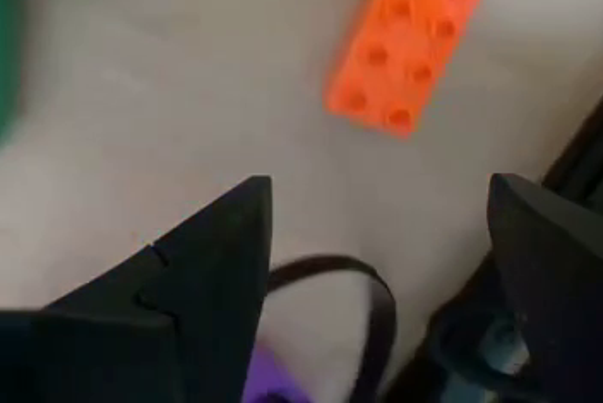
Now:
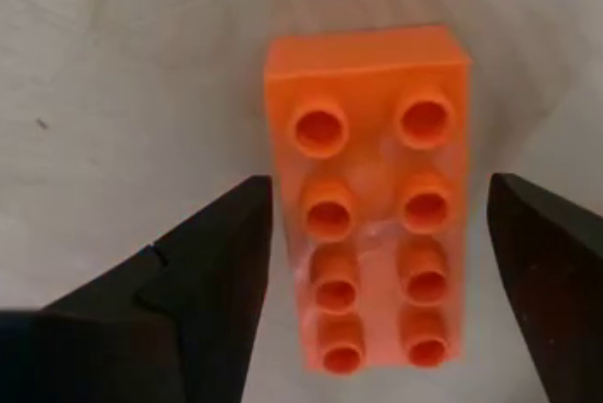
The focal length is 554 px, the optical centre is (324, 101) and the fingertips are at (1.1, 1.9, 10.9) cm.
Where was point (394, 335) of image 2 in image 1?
[389, 98]
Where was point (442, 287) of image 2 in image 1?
[428, 77]
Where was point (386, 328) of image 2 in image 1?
[387, 92]
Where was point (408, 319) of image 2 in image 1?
[401, 92]
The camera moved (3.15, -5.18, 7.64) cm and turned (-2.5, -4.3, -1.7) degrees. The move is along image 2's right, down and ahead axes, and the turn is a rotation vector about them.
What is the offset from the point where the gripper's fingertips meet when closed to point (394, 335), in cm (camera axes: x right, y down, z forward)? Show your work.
Same point in image 1: (389, 98)
Lens distortion: small
Without the rotation = (389, 98) rotated by (2.5, 4.3, 1.7) degrees = (432, 76)
Disparity in y = 76 - 335 = -259 px
Pixels from centre = 76 - 101 = -25 px
Depth = (focal length × move down - pixels from centre × move ahead) / disparity = (554 × (-5.18) - (-25) × 7.64) / (-259) = (-2869.72 - (-191)) / (-259) = -2678.72 / (-259) = 10.3 cm
Right of the camera = (x - centre x) × depth / focal length = (394 - 324) × 10.3 / 554 = 1.3 cm
Down from the camera = (y - centre y) × depth / focal length = (335 - 101) × 10.3 / 554 = 4.4 cm
Offset = (right, down, depth) - fingertips = (1.3, 4.4, 10.3) - (1.1, 1.9, 10.9) = (0.2, 2.5, -0.6) cm
Would the fingertips close on that exact spot? no
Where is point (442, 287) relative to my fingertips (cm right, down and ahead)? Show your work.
Same point in image 1: (428, 77)
Lens distortion: small
Without the rotation = (428, 77) rotated by (2.5, 4.3, 1.7) degrees = (473, 56)
Disparity in y = 56 - 287 = -231 px
Pixels from centre = 56 - 101 = -45 px
Depth = (focal length × move down - pixels from centre × move ahead) / disparity = (554 × (-5.18) - (-45) × 7.64) / (-231) = (-2869.72 - (-343.8)) / (-231) = -2525.92 / (-231) = 10.9 cm
Right of the camera = (x - centre x) × depth / focal length = (442 - 324) × 10.9 / 554 = 2.3 cm
Down from the camera = (y - centre y) × depth / focal length = (287 - 101) × 10.9 / 554 = 3.7 cm
Offset = (right, down, depth) - fingertips = (2.3, 3.7, 10.9) - (1.1, 1.9, 10.9) = (1.2, 1.8, 0.0) cm
Would the fingertips close on that exact spot? maybe
